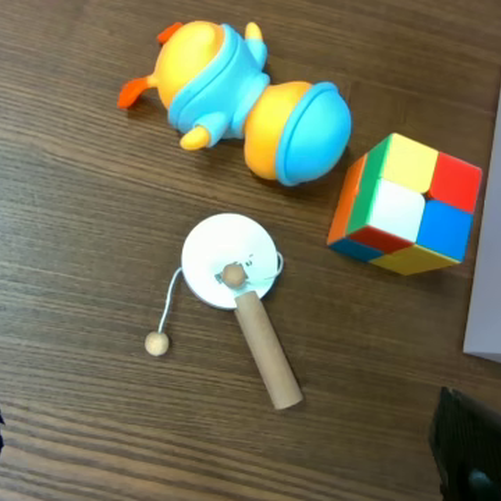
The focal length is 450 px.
Prompt: which way from the jaws is the wooden handle in the image, right or left?
Response: Right.

Prompt: The colour cube at pixel (x=404, y=216) is where the wooden handle has to end up. Which way does it move, left or right?
Response: Right.

Prompt: To reach the wooden handle, which vertical direction in the picture must the colour cube at pixel (x=404, y=216) travel?
Response: Down.

Prompt: fingertips past the colour cube at pixel (x=404, y=216) after moving the gripper 20cm forward?
Response: Yes.

